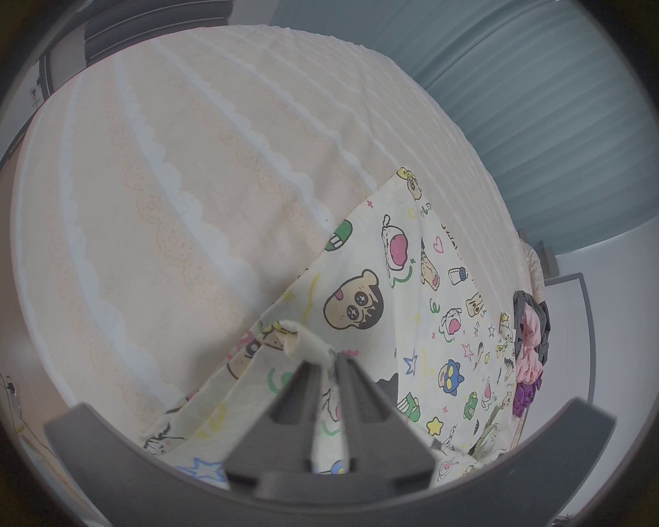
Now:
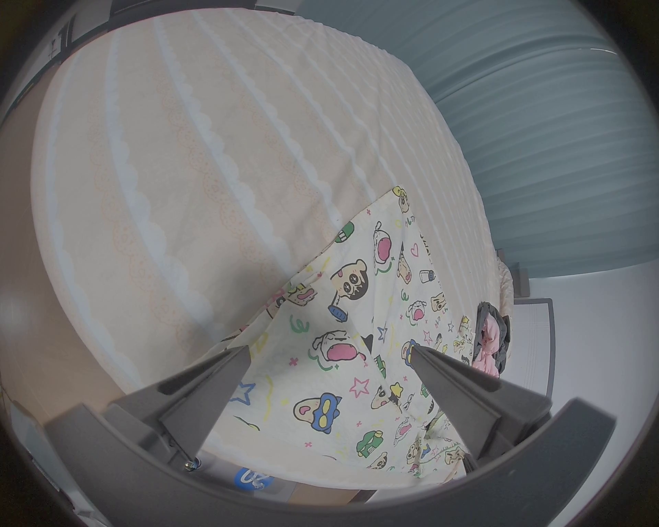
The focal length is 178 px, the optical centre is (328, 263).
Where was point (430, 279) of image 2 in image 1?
[463, 278]
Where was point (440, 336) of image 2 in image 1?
[481, 345]
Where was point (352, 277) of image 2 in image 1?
[359, 296]
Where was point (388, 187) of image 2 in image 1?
[391, 171]
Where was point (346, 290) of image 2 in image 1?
[352, 316]
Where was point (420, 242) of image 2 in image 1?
[443, 233]
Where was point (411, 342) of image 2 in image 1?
[449, 363]
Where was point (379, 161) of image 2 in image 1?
[373, 144]
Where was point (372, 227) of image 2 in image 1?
[378, 223]
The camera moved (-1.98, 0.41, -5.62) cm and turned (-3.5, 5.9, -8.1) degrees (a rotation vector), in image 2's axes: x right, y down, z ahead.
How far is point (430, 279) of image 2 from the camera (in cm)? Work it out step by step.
Same point in image 1: (463, 278)
Lens distortion: too large to triangulate
Depth ~ 28.8 cm
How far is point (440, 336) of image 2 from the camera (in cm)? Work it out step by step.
Same point in image 1: (481, 345)
Lens distortion: too large to triangulate
Depth ~ 29.6 cm
